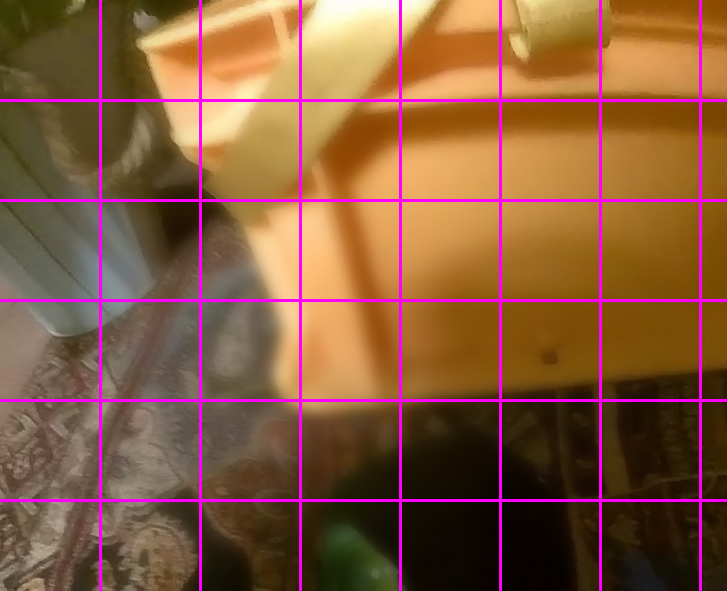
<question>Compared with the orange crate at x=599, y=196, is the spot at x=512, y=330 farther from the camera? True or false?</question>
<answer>true</answer>
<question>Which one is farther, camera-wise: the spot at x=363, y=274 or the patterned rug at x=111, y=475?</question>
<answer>patterned rug at x=111, y=475</answer>
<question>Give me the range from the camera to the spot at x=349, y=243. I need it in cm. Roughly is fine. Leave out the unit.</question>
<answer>15</answer>
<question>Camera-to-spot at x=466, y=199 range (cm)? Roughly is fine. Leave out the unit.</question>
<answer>15</answer>
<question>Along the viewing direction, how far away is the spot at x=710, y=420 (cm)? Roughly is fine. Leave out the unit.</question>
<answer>16</answer>
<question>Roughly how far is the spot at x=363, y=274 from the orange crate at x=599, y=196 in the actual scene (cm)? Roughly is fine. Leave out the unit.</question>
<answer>7</answer>
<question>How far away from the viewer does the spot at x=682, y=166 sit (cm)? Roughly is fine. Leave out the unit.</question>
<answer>13</answer>
